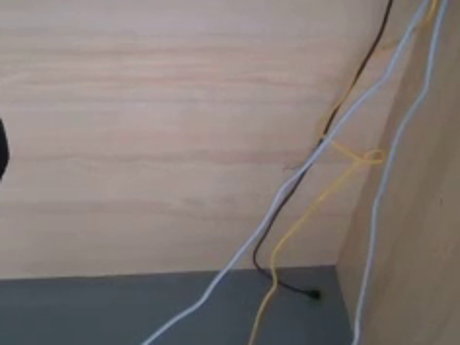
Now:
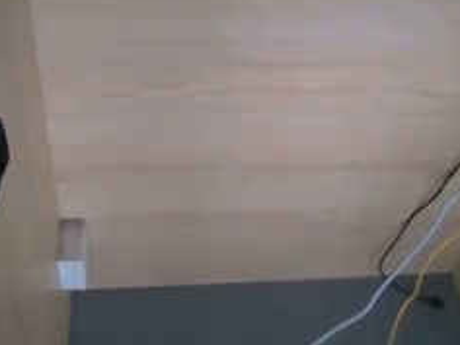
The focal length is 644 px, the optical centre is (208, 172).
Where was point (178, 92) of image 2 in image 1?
[5, 79]
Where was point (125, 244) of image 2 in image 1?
out of view
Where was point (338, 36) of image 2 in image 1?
[152, 22]
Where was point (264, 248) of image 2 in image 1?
[134, 238]
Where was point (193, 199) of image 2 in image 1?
[49, 187]
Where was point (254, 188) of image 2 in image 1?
[108, 176]
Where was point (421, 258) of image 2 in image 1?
[300, 251]
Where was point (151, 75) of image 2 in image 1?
out of view
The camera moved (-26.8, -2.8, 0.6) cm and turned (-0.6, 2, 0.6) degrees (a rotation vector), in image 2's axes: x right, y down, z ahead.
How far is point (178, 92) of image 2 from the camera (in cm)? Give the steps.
Same point in image 1: (5, 79)
Lens distortion: small
Without the rotation = (5, 79) rotated by (0.6, -2, -0.6) degrees = (-21, 73)
Disparity in x = -21 − 178 = -199 px
Pixels from centre = -21 − 208 = -229 px
Depth = (focal length × move right − pixels from centre × move ahead) ÷ disparity = (644 × (-26.8) − (-229) × 0.6) ÷ (-199) = (-17259.2 − (-137.4)) ÷ (-199) = -17121.8 ÷ (-199) = 86.0 cm
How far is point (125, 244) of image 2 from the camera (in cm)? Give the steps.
Same point in image 1: out of view, so can't triangulate
Estimated depth ≈ 108.1 cm
